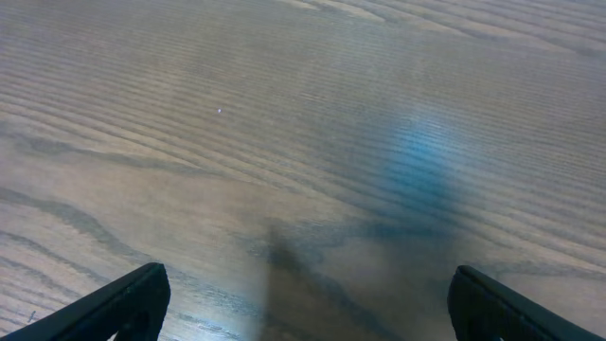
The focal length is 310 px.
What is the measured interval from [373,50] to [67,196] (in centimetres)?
25.5

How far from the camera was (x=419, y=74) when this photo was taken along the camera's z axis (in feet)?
0.81

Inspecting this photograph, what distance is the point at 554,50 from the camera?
253 mm

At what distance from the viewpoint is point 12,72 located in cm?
25.9

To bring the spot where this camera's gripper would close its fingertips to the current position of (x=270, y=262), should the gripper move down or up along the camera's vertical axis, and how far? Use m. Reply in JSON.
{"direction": "down", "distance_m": 0.021}

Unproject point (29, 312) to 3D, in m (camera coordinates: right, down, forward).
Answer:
(-0.159, 0.081, 0.176)

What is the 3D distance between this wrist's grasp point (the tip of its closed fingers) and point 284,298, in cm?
9.0

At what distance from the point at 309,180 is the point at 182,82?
13.5 centimetres

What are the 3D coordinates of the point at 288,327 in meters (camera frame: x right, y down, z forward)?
(-0.010, 0.086, 0.169)

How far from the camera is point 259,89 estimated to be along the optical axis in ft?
0.80

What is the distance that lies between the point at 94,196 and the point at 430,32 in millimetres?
294

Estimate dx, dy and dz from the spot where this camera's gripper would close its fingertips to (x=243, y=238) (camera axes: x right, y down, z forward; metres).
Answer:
(-0.038, 0.008, 0.097)

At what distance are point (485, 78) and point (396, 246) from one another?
0.519ft

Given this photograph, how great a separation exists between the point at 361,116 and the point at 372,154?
33 mm

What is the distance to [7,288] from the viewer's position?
0.18 metres

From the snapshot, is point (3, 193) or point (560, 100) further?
point (560, 100)

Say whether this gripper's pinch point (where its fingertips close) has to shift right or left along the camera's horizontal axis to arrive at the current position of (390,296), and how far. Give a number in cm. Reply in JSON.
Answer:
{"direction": "right", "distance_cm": 4.9}

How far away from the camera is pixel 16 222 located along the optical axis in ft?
0.66

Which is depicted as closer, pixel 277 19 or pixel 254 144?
pixel 254 144

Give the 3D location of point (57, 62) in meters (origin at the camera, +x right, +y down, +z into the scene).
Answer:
(-0.215, -0.095, 0.263)

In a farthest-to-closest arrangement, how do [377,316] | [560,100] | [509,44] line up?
[509,44]
[560,100]
[377,316]

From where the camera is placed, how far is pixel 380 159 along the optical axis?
21.3cm

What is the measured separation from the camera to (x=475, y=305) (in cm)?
8.1

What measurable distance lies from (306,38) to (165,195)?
0.570 feet

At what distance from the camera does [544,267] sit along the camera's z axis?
17.8 cm

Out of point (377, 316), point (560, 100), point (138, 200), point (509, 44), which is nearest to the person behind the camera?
point (377, 316)
